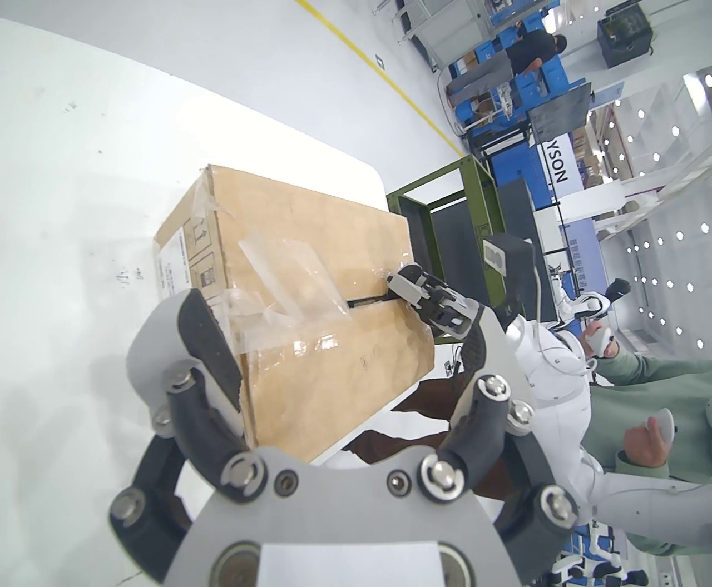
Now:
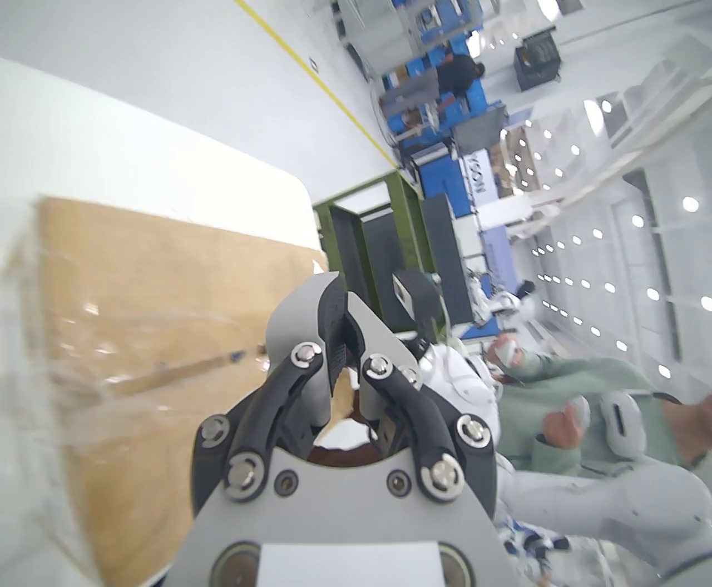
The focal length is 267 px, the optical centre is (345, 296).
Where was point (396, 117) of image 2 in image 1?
[465, 105]
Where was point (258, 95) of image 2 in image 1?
[329, 97]
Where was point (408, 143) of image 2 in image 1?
[477, 131]
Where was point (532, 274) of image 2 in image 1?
[626, 274]
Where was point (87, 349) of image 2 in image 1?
[248, 284]
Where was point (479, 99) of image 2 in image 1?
[559, 79]
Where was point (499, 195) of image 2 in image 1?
[585, 185]
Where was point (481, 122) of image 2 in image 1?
[563, 102]
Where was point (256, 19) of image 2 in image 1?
[325, 24]
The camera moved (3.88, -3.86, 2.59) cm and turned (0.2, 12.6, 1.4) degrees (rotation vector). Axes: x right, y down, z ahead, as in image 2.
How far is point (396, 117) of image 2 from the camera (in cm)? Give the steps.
In image 1: (465, 105)
Lens distortion: too large to triangulate
Depth by eye ≈ 415.8 cm
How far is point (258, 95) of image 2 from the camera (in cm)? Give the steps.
In image 1: (329, 97)
Lens distortion: too large to triangulate
Depth by eye ≈ 159.9 cm
